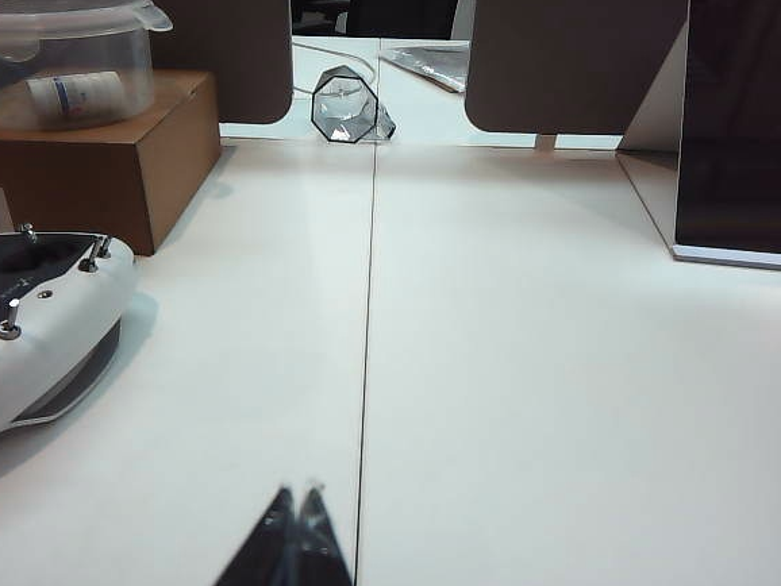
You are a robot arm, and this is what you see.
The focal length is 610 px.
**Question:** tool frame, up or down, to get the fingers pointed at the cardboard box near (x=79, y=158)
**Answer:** down

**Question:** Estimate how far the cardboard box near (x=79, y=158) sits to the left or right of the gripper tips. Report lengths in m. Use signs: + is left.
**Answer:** 0.195

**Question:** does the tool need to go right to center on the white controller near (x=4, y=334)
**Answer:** no

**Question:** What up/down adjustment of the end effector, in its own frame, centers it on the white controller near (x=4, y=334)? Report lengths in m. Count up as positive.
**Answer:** -0.089

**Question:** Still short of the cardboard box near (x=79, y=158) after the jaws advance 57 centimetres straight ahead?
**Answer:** no

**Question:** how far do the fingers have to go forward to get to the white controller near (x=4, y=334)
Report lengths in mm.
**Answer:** 173

